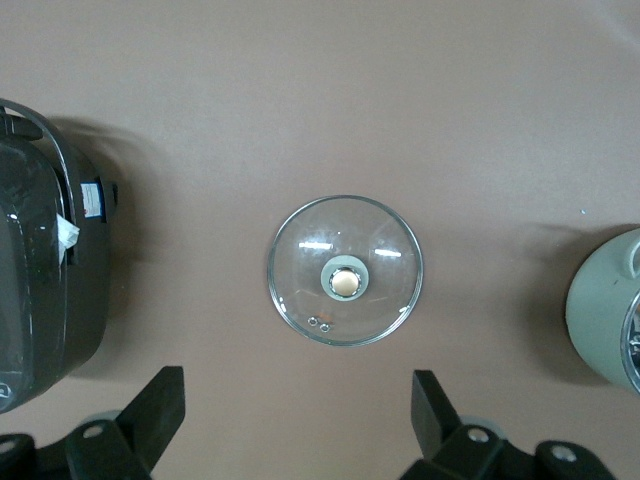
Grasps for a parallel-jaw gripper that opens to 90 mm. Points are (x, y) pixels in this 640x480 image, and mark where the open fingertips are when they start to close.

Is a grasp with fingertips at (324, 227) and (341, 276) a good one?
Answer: No

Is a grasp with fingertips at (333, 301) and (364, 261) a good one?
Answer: Yes

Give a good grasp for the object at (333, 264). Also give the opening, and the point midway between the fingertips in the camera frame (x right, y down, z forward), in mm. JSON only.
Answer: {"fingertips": [[314, 282], [373, 274]], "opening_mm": 87, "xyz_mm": [30, 50, 569]}

